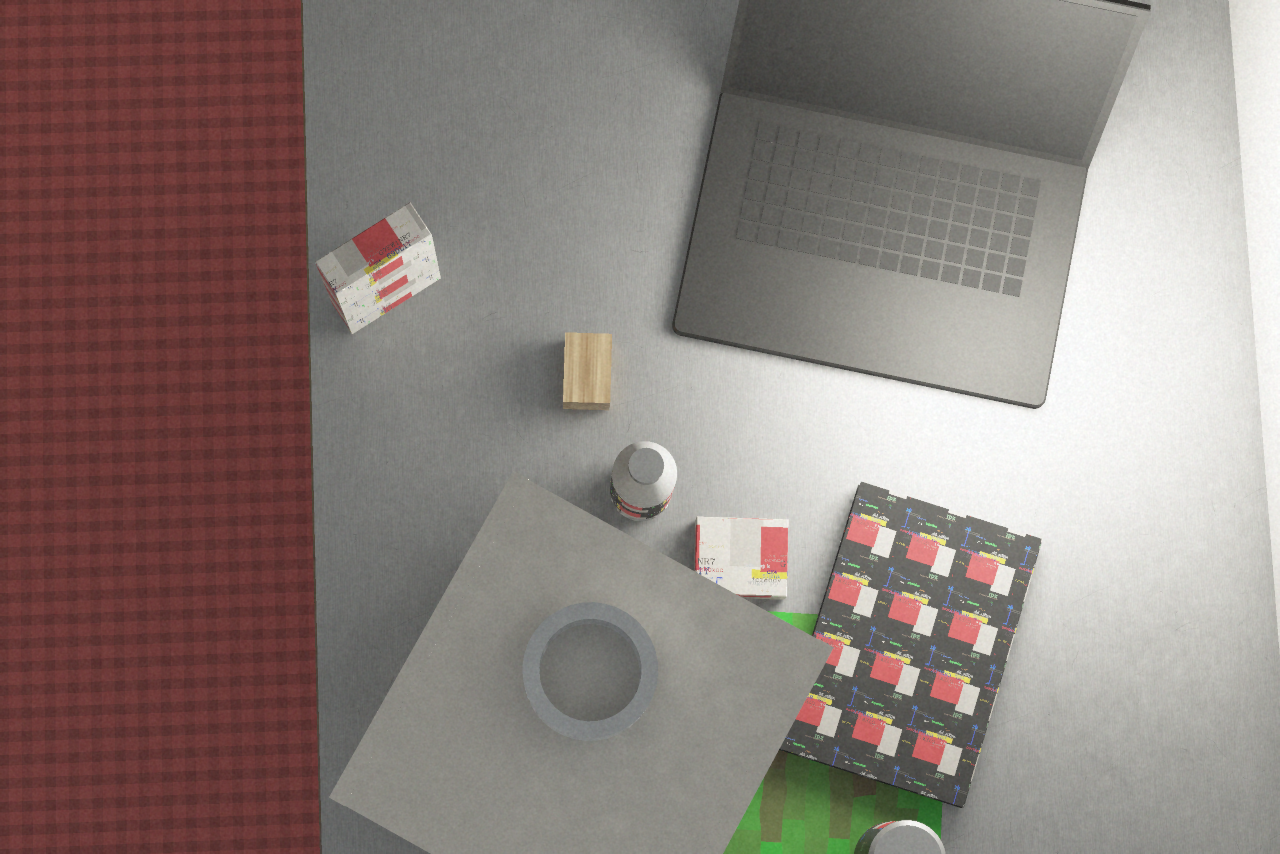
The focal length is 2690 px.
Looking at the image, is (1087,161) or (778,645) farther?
(1087,161)

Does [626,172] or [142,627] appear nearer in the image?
[626,172]

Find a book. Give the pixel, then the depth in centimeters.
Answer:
[913, 643], 238.5 centimeters

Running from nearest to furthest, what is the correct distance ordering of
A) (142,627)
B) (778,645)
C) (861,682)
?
(778,645) → (861,682) → (142,627)

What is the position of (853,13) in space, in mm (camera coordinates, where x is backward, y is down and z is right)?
(-2358, -362, 187)

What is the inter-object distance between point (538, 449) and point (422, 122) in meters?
0.321

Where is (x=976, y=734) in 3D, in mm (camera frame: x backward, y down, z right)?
(-2374, 271, 297)

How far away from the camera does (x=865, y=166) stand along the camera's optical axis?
2.463m

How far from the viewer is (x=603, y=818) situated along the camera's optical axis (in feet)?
6.647

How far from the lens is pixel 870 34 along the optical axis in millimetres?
2376

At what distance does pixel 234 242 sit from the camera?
319.1 cm

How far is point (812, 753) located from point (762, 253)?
45.4 centimetres

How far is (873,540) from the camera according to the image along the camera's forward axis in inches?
94.43

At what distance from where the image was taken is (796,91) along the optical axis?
245.2cm

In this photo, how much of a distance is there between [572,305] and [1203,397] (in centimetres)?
58.0

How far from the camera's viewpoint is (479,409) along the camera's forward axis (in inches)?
95.67

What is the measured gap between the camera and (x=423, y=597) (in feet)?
7.881

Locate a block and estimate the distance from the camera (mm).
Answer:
(587,371), 2399 mm

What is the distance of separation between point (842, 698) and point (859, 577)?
10.8cm
